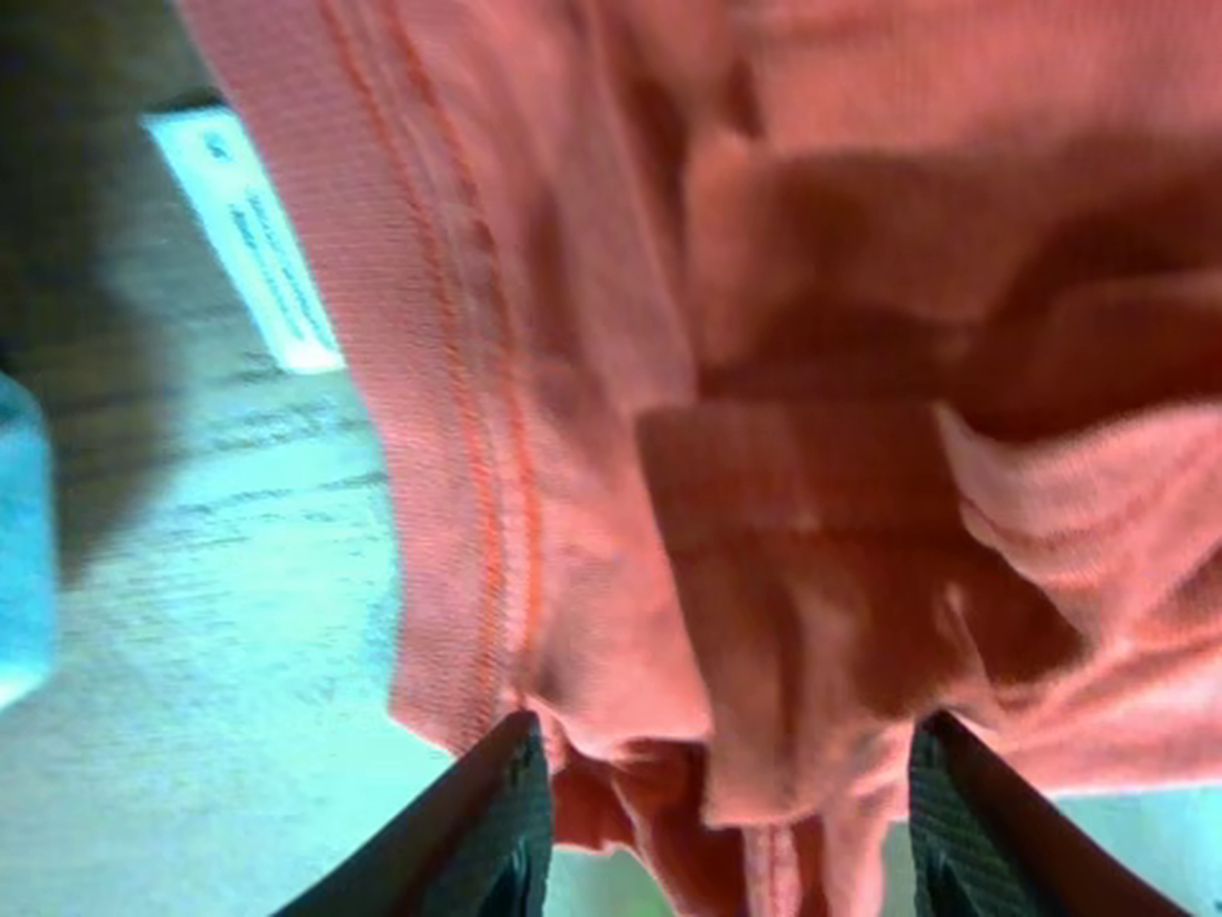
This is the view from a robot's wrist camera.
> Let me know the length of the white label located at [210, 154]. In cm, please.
3.4
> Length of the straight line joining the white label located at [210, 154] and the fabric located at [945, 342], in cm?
9.2
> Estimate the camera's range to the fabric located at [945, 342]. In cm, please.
11.1
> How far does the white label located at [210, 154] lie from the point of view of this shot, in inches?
3.7
